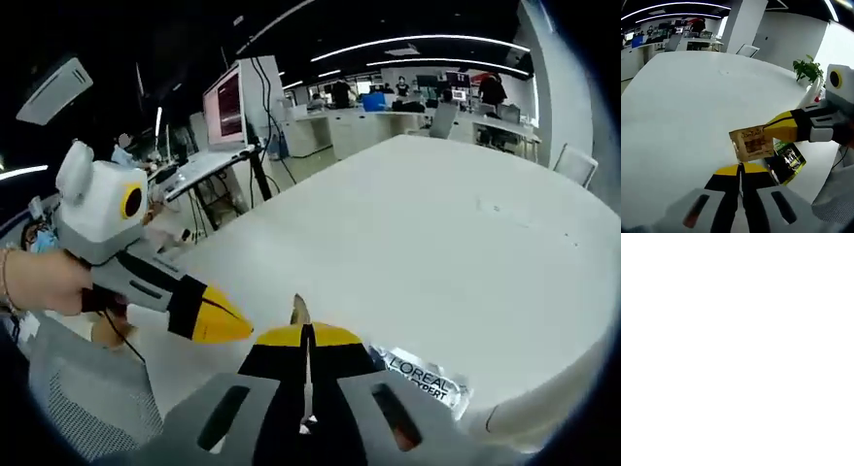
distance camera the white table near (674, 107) 234 mm.
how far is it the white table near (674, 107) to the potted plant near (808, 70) 1041 mm.
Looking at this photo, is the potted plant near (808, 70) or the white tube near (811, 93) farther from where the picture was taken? The potted plant.
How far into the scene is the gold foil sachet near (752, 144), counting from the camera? 144 mm.
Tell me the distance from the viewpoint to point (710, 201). 46 mm.
